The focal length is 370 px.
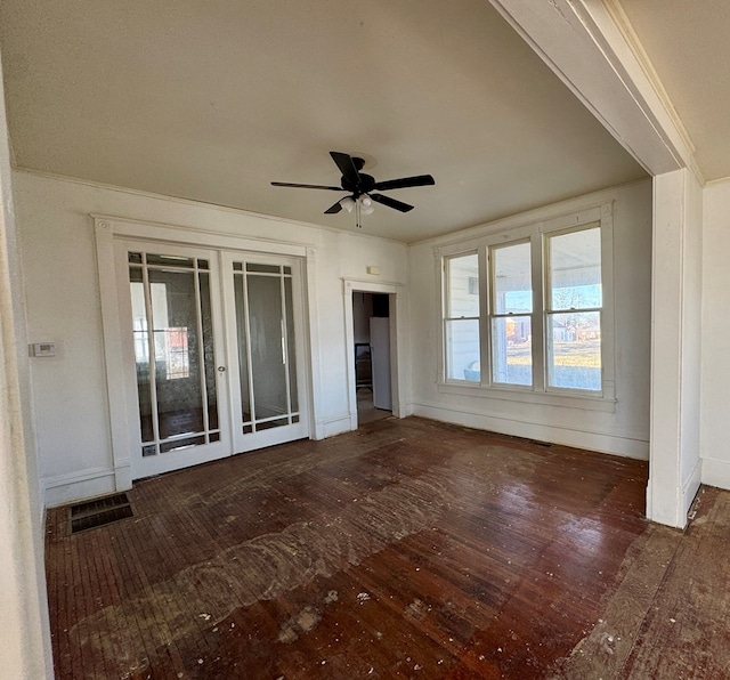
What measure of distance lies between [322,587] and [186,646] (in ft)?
2.32

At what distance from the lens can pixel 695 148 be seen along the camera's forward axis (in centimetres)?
264

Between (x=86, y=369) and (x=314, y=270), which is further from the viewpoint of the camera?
(x=314, y=270)

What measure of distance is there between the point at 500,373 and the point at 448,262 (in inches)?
70.6

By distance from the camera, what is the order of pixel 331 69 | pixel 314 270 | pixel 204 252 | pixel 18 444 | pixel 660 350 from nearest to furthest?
pixel 18 444 → pixel 331 69 → pixel 660 350 → pixel 204 252 → pixel 314 270

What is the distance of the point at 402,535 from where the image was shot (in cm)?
262

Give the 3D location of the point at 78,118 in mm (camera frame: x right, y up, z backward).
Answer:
(-1847, 1428, -2398)

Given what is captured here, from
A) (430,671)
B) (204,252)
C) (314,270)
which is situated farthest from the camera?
(314,270)

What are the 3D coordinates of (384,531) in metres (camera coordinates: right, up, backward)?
(0.14, -1.38, -2.68)

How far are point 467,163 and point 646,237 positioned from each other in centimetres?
201

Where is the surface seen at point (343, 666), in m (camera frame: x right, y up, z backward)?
(-0.09, -1.45, -1.65)

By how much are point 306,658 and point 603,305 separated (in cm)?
409

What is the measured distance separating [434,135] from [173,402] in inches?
140

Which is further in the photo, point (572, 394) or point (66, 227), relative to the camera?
point (572, 394)

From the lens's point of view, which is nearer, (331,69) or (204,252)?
(331,69)

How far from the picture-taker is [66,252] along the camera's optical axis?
327 cm

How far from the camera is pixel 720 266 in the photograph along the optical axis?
3174mm

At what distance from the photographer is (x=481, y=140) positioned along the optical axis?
2.79m

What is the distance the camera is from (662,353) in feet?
8.64

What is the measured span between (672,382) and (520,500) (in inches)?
55.9

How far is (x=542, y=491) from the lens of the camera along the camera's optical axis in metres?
3.22

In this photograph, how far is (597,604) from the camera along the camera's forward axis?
6.42ft

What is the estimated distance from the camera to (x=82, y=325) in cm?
336
